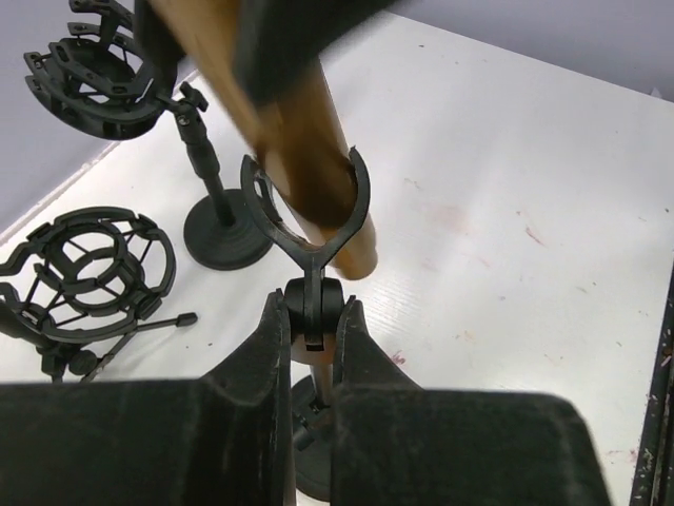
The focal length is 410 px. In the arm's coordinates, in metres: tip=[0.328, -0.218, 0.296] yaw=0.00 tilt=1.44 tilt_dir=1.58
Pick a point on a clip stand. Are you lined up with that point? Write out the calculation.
Clip stand: pixel (223, 239)
Where the gripper would land, going straight down: (322, 310)
Gap right in the picture ≈ -0.132 m
Gap up in the picture ≈ 0.209 m
Picture right, in the arm's axes = (cos(yaw), sin(yaw)) = (cos(0.00), sin(0.00)) = (1.000, 0.000)
Picture up, in the arm's axes = (-sin(yaw), cos(yaw)) = (0.000, 1.000)
Move = gap right × picture right + gap up × picture up = -0.132 × (1.000, 0.000) + 0.209 × (0.000, 1.000) = (-0.132, 0.209) m
Target = tip + move = (0.328, -0.218) + (-0.132, 0.209) = (0.196, -0.009) m
Distance to move = √((-0.132)² + 0.209²) = 0.247 m
Lined up (within 0.02 m)? 0.247 ≥ 0.02, so no
